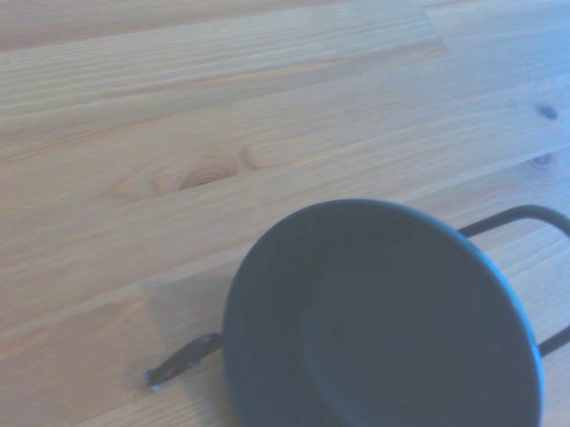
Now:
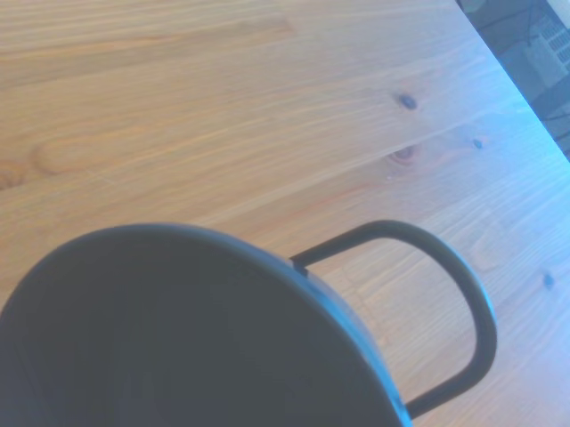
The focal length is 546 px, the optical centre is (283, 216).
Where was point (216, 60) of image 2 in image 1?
[378, 77]
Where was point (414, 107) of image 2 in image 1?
[555, 118]
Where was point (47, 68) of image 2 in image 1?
[252, 88]
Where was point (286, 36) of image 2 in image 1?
[438, 55]
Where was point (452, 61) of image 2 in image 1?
out of view
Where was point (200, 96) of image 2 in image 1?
[364, 108]
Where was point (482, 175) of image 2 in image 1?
out of view
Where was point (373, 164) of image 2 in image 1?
[512, 168]
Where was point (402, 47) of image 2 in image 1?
[546, 62]
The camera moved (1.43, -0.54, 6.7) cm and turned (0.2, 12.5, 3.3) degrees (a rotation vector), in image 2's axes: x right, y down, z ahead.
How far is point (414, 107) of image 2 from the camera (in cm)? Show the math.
Match in image 1: (555, 118)
Lens distortion: small
Without the rotation = (555, 118) rotated by (-0.2, -12.5, -3.3) degrees = (414, 116)
Parallax in y = 116 - 107 = 9 px, too small to triangulate
Depth: about 36.9 cm
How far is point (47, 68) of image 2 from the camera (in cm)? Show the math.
Match in image 1: (252, 88)
Lens distortion: small
Without the rotation = (252, 88) rotated by (-0.2, -12.5, -3.3) degrees = (121, 91)
Parallax in x = 121 - 47 = 74 px
Pixels from centre = 121 - 283 = -162 px
Depth = (focal length * move right - pixels from centre * move ahead) / parallax = (546 * 1.43 - (-162) * 6.7) / 74 = (780.78 - (-1085.4)) / 74 = 1866.18 / 74 = 25.2 cm
